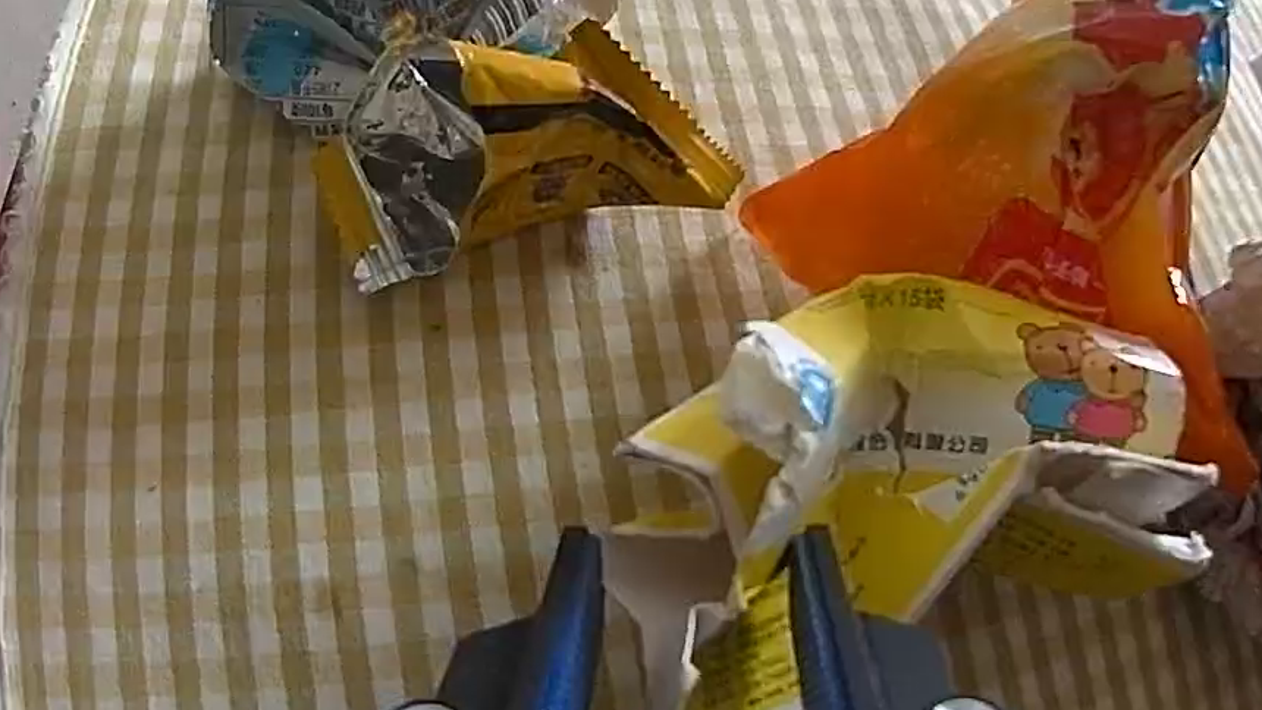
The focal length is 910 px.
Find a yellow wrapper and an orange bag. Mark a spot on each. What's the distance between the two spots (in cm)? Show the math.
Yellow wrapper: pixel (465, 145), depth ≈ 14.6 cm
Orange bag: pixel (1036, 165), depth ≈ 15.0 cm
Difference across the image ≈ 9.9 cm
Depth difference = 15.0 − 14.6 = 0.4 cm
Distance = √(difference across the image² + depth difference²) = √(9.9² + 0.4²) = 9.9 cm
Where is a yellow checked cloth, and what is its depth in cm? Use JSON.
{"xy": [253, 490], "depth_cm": 14.3}
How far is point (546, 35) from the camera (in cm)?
18.1
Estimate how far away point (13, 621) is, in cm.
11.9
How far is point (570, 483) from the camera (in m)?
0.161
